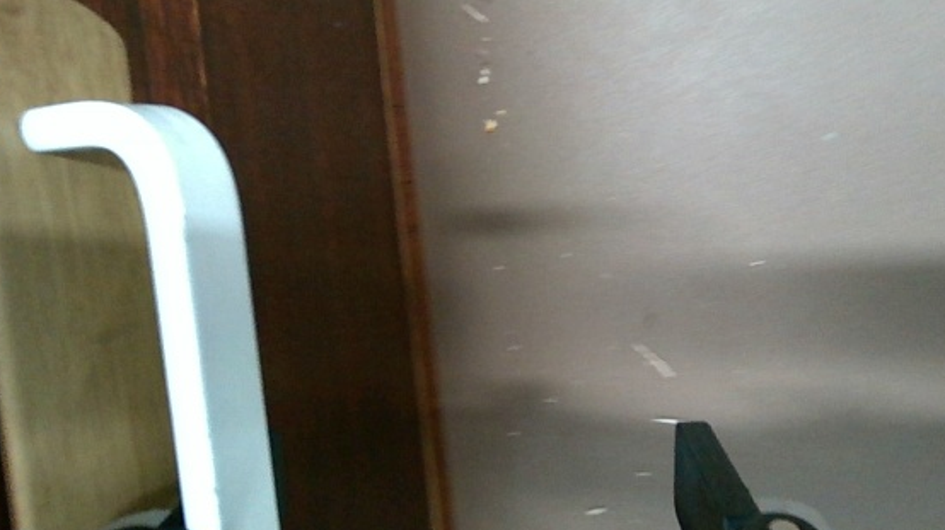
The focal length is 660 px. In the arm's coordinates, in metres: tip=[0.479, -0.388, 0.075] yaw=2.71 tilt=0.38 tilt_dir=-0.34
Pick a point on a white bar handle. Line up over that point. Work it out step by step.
White bar handle: at (169, 152)
Where the gripper would land: (582, 336)
Offset right in the picture ≈ -0.024 m
Offset up in the picture ≈ 0.077 m
Picture right, in the arm's axes = (cos(yaw), sin(yaw)) = (cos(2.71), sin(2.71)) = (-0.908, 0.418)
Picture up, in the arm's axes = (-sin(yaw), cos(yaw)) = (-0.418, -0.908)
Move = offset right × picture right + offset up × picture up = -0.024 × (-0.908, 0.418) + 0.077 × (-0.418, -0.908) = (-0.010, -0.080) m
Goal = tip + move = (0.479, -0.388) + (-0.010, -0.080) = (0.469, -0.468) m
Length of the move = √((-0.010)² + (-0.080)²) = 0.081 m
Lined up before the move (within 0.02 m)? 0.081 ≥ 0.02, so no
